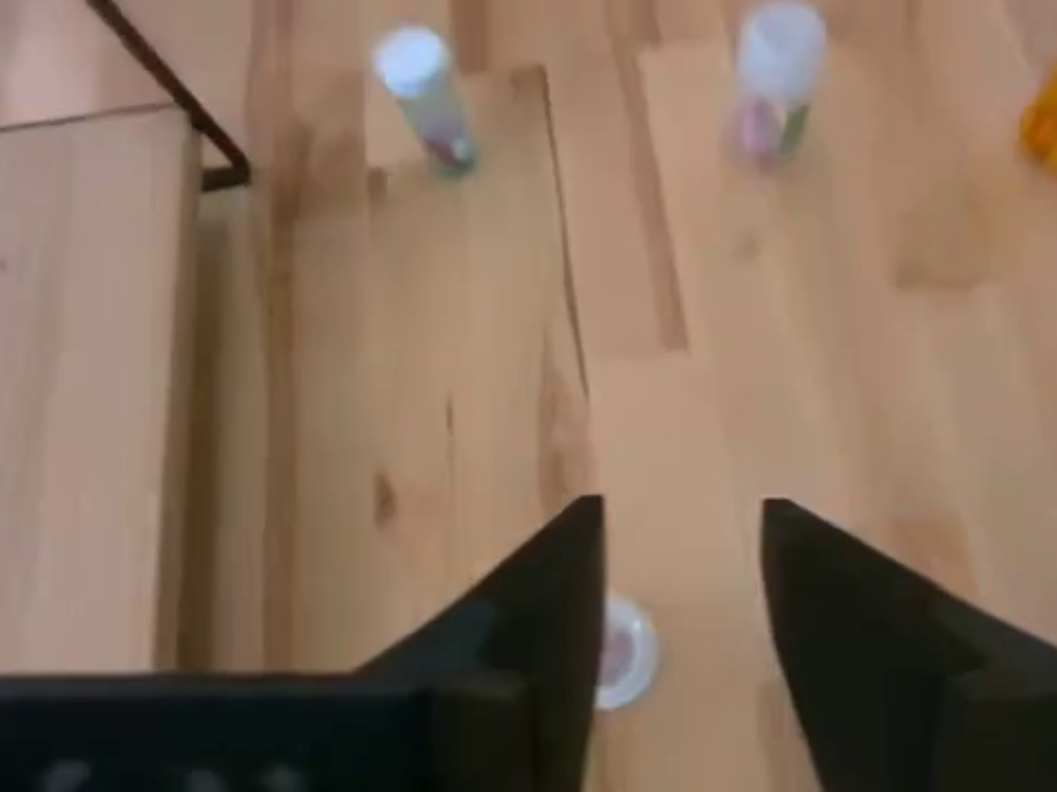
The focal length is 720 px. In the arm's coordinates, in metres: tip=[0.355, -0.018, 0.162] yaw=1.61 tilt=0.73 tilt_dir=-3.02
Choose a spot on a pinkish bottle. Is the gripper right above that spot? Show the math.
Pinkish bottle: pixel (624, 656)
Spot straight below the gripper: (684, 620)
Offset right in the image: about -0.022 m
Offset up in the image: about -0.013 m
Image right, in the arm's axes = (cos(yaw), sin(yaw)) = (cos(1.61), sin(1.61)) = (-0.039, 0.999)
Image up, in the arm's axes = (-sin(yaw), cos(yaw)) = (-0.999, -0.039)
Move = offset right * image right + offset up * image up = -0.022 * (-0.039, 0.999) + (-0.013) * (-0.999, -0.039) = (0.014, -0.021) m
Goal = tip + move = (0.355, -0.018) + (0.014, -0.021) = (0.369, -0.039) m
Distance to move = sqrt(0.014^2 + (-0.021)^2) = 0.025 m
Lined up (within 0.02 m)? 0.025 >= 0.02, so no
